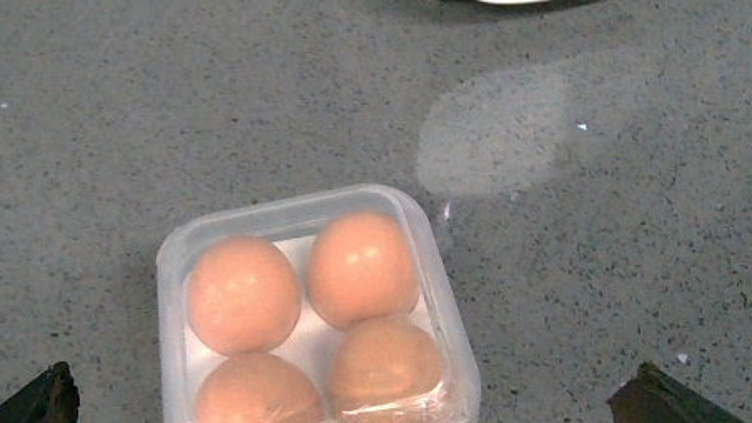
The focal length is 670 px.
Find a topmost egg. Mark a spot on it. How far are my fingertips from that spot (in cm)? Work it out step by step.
Where the fingertips would meet: at (341, 389), depth: about 10.2 cm
Topmost egg: at (360, 272), depth: about 22.2 cm
Forward = object depth - fingertip depth = 22.2 - 10.2 = 12.0 cm
Right of the fingertips: about 1.7 cm
Down from the fingertips: about -1.4 cm
Distance = sqrt(forward^2 + right^2 + down^2) = sqrt(12.0^2 + 1.7^2 + (-1.4)^2) = 12.2 cm
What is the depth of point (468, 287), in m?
0.282
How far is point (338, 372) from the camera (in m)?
0.211
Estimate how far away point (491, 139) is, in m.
0.327
